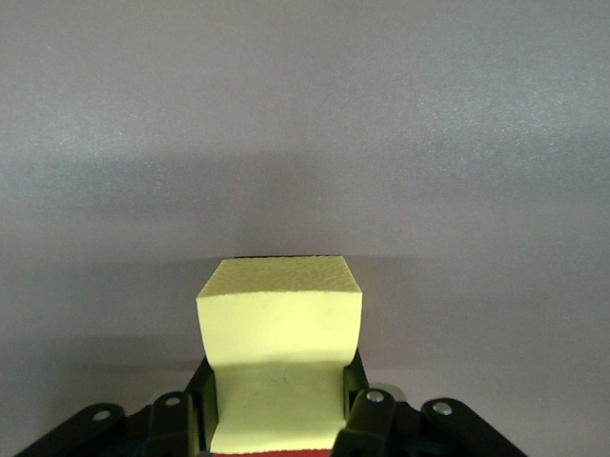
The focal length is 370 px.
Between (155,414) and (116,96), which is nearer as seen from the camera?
(155,414)

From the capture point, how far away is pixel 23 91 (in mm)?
179

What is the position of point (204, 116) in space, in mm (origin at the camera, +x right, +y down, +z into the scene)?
(-50, -55, 179)

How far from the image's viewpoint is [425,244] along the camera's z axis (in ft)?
0.61

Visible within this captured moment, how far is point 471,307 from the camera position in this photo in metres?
0.19

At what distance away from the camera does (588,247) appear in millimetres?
184

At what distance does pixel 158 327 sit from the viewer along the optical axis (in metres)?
0.20

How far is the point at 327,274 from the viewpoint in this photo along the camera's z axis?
15.3 centimetres

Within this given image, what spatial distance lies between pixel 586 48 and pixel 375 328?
0.17 metres

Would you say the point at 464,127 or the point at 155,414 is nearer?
the point at 155,414

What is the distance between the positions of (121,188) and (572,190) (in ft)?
0.74

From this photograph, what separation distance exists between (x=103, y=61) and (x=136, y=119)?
0.03 meters

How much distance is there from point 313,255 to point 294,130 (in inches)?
2.48

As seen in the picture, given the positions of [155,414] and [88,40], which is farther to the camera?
[88,40]

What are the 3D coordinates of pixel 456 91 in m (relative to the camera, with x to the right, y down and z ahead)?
(0.070, -0.065, 0.172)

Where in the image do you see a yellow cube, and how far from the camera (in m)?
(278, 344), 0.132 m

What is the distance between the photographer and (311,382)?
135 mm

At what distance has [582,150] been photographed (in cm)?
17.5
